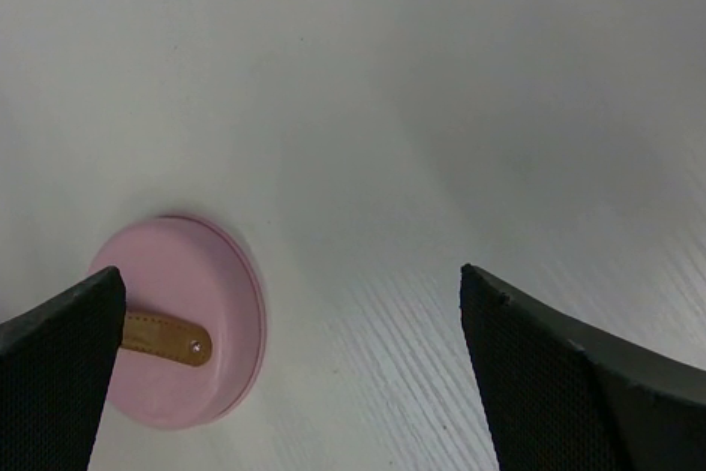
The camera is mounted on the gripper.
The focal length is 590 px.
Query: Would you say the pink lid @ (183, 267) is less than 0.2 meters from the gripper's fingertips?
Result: Yes
